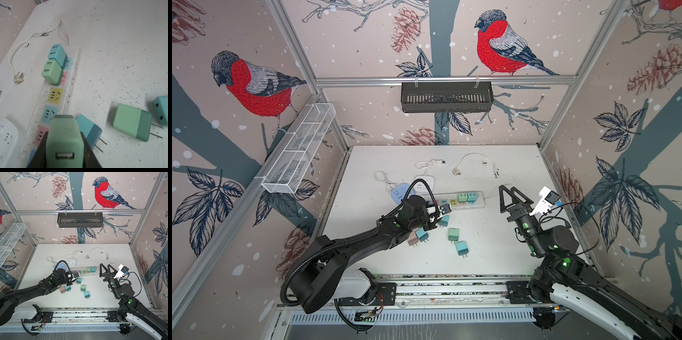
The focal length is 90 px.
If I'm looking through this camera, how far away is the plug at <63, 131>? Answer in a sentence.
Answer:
The range from the camera to the plug at <63, 131> is 6.8 centimeters.
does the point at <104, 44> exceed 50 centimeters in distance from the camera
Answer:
no
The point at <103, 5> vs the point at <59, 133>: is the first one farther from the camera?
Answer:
yes
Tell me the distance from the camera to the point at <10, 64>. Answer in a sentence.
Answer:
The z-distance from the camera to the point at <10, 64> is 35.0 centimeters.
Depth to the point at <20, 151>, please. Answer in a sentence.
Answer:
The range from the camera to the point at <20, 151> is 17.5 centimeters.
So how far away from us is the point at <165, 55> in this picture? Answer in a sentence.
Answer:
In this image, the depth of the point at <165, 55> is roughly 22.6 centimeters.
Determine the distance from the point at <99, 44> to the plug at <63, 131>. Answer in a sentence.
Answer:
Going straight from the point at <99, 44> to the plug at <63, 131> covers 25.9 centimeters.
